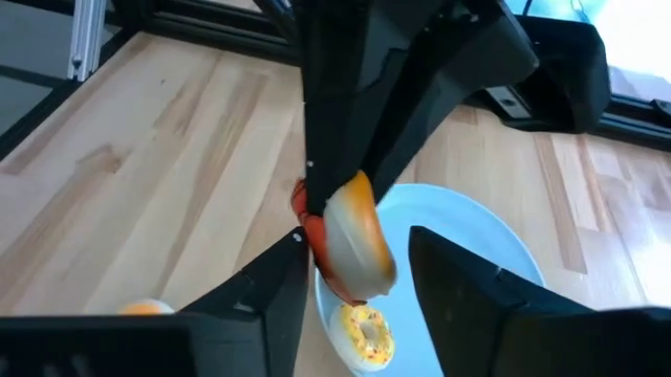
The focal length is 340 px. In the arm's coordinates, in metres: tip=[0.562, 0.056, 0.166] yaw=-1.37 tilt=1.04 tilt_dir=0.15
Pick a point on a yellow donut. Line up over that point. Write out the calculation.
Yellow donut: at (360, 333)
Spot straight below the gripper: (365, 245)
Offset right in the picture ≈ 0.020 m
Offset up in the picture ≈ 0.012 m (measured parallel to the ground, though from here the point appears below the landing spot)
Picture right, in the arm's axes = (cos(yaw), sin(yaw)) = (cos(-1.37), sin(-1.37)) = (0.199, -0.980)
Picture up, in the arm's axes = (-sin(yaw), cos(yaw)) = (0.980, 0.199)
Move = offset right × picture right + offset up × picture up = 0.020 × (0.199, -0.980) + 0.012 × (0.980, 0.199) = (0.016, -0.017) m
New position = tip + move = (0.562, 0.056) + (0.016, -0.017) = (0.578, 0.039) m
Distance to move = √(0.016² + (-0.017)²) = 0.023 m
Lined up before the move (within 0.02 m)? 0.023 ≥ 0.02, so no
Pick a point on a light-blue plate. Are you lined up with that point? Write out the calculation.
Light-blue plate: at (427, 205)
Spot straight below the gripper: (365, 245)
Offset right in the picture ≈ 0.091 m
Offset up in the picture ≈ 0.133 m
Picture right, in the arm's axes = (cos(yaw), sin(yaw)) = (cos(-1.37), sin(-1.37)) = (0.199, -0.980)
Picture up, in the arm's axes = (-sin(yaw), cos(yaw)) = (0.980, 0.199)
Move = offset right × picture right + offset up × picture up = 0.091 × (0.199, -0.980) + 0.133 × (0.980, 0.199) = (0.148, -0.063) m
New position = tip + move = (0.562, 0.056) + (0.148, -0.063) = (0.710, -0.007) m
Distance to move = √(0.148² + (-0.063)²) = 0.161 m
Lined up (within 0.02 m)? 0.161 ≥ 0.02, so no
